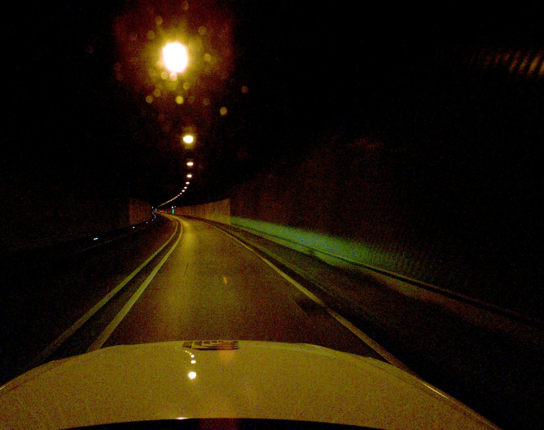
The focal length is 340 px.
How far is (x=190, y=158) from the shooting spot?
20807 millimetres

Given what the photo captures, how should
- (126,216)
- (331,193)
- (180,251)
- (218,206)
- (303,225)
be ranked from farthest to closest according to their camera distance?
(218,206) > (126,216) > (180,251) > (303,225) > (331,193)

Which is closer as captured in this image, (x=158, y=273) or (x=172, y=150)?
(x=158, y=273)

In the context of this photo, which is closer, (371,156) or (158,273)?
(371,156)

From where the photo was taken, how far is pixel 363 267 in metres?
7.62

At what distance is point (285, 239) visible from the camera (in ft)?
46.1

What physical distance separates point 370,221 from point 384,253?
0.78 meters

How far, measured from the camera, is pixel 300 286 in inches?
272

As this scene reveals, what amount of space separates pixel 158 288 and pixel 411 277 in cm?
439

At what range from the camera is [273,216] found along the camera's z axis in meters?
16.0

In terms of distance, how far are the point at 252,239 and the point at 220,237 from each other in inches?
151

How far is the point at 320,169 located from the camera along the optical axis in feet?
32.7

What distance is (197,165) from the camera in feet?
79.7

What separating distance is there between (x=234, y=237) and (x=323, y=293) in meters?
13.2

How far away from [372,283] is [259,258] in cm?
459

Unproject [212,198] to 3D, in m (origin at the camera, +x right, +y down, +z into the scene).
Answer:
(-8.50, -2.38, 49.12)

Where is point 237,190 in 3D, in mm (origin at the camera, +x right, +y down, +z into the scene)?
(-2828, -1953, 28362)

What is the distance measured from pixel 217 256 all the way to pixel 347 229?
15.0ft

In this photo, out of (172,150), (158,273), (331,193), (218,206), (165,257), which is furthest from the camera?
(218,206)

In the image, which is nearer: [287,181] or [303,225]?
[303,225]

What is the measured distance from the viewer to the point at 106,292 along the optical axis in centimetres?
613

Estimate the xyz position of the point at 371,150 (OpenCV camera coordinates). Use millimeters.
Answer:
(1892, -1235, 7122)

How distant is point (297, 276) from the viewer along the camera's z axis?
26.9ft
